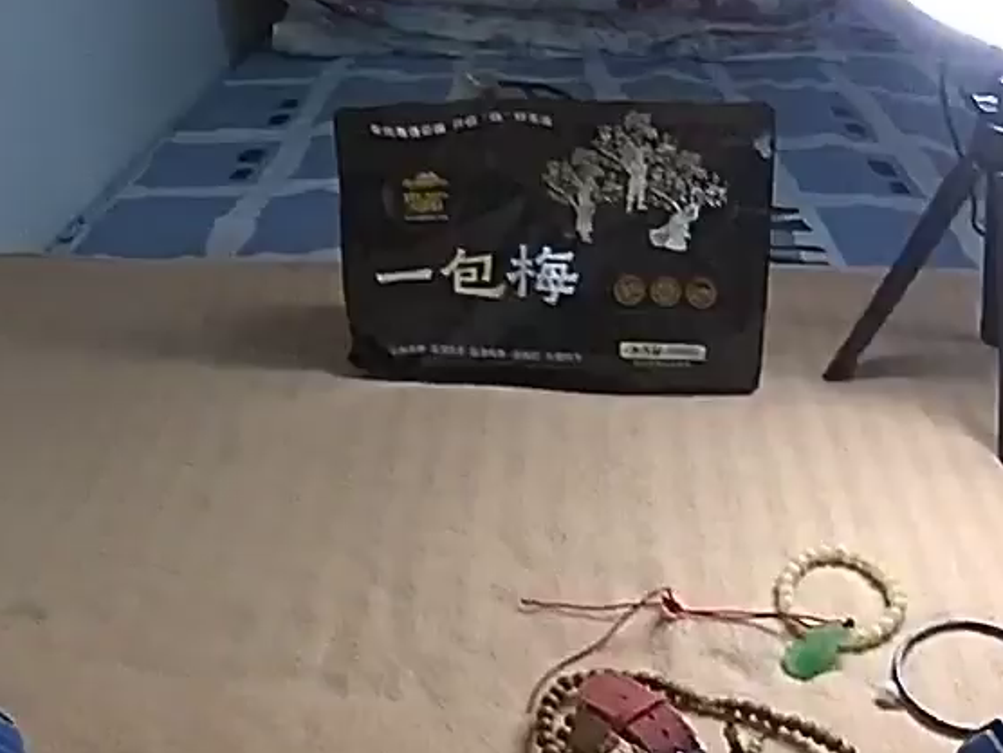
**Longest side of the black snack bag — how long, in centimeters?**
Probably 23.5 centimetres.

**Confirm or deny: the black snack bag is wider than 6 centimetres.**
yep

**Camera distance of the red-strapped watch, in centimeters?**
The camera is 34.4 centimetres from the red-strapped watch.

